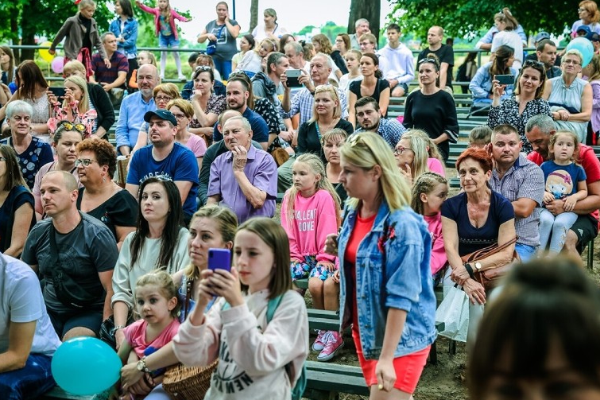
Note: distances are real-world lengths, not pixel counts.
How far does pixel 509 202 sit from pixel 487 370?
442 cm

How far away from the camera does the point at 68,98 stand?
828 centimetres

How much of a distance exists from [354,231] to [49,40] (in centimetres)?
2273

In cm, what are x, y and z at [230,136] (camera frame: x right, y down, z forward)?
(-55, -51, 634)

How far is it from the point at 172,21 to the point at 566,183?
10.3 metres

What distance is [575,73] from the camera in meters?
8.38

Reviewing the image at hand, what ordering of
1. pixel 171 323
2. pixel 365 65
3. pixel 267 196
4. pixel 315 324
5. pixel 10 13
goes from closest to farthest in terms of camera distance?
pixel 171 323, pixel 315 324, pixel 267 196, pixel 365 65, pixel 10 13

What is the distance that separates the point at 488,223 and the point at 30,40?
23.7 metres

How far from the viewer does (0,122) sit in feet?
30.7

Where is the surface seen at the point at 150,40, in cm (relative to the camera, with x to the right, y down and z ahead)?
(-696, -741, 3687)

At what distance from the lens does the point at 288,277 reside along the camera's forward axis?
3.14m

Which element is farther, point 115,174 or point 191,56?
point 191,56

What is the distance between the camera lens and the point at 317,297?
582 cm

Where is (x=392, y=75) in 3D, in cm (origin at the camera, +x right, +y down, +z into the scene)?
(146, -196, 1242)

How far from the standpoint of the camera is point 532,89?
7.37 m

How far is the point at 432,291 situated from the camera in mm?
3378

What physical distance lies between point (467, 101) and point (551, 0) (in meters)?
8.82

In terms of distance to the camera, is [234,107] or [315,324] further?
[234,107]

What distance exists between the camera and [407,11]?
22860 mm

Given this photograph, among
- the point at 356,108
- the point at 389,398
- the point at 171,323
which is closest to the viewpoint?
the point at 389,398

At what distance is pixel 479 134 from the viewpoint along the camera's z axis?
22.3ft

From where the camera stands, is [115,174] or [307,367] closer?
[307,367]

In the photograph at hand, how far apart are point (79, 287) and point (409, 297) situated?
2.61m
